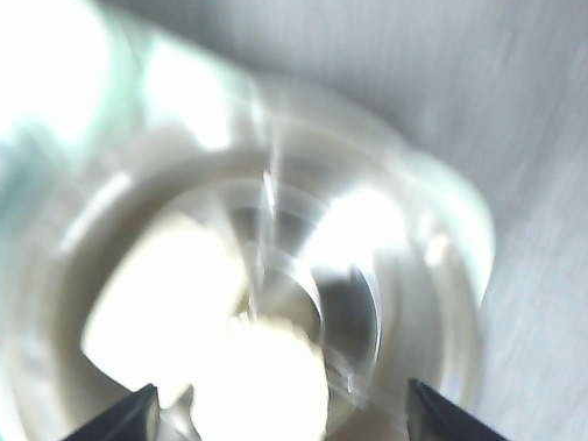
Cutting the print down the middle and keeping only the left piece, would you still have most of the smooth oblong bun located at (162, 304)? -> Yes.
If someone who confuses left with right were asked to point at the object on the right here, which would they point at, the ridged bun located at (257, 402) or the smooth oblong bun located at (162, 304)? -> The smooth oblong bun.
